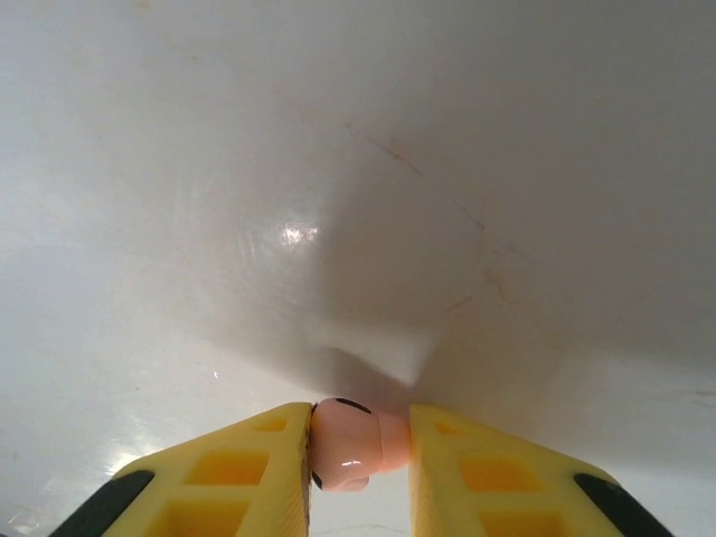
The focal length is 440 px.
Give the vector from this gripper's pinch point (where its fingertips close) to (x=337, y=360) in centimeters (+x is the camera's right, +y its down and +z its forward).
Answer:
(-0.5, -1.4, 0.1)

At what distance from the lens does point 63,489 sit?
19.1cm

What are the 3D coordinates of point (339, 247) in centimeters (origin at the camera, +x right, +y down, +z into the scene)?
(-0.3, -0.4, 8.0)

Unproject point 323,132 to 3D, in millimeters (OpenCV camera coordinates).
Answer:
(-5, -21, 69)

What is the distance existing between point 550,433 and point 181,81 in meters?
0.10

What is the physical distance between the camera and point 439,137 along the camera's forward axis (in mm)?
64

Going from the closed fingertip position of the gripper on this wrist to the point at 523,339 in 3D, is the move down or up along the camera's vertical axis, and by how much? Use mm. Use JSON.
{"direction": "up", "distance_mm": 21}

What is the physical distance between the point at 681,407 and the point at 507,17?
7.0cm

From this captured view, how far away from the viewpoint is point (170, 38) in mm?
69

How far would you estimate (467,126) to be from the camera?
0.06 metres

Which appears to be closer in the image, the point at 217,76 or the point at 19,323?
the point at 217,76

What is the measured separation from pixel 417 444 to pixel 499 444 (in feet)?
0.05

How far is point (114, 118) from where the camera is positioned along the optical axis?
0.261ft

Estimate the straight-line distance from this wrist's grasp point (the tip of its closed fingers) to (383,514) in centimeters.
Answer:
4.5

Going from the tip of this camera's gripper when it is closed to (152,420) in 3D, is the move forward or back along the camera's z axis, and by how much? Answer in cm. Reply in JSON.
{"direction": "forward", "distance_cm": 4.0}

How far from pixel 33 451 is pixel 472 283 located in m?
0.20

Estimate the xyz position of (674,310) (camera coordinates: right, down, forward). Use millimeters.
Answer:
(49, 6, 67)

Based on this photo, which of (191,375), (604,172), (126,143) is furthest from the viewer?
(191,375)

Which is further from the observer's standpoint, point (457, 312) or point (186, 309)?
point (186, 309)

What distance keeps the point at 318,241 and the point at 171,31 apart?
4.1 cm

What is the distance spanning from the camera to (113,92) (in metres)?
0.08

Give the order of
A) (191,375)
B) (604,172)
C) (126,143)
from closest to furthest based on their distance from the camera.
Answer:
(604,172), (126,143), (191,375)

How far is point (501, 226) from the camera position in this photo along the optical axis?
0.07 m

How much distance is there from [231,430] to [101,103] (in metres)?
0.06

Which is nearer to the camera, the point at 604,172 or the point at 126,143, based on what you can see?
the point at 604,172

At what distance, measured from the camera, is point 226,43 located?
2.61 inches

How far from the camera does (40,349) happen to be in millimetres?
132
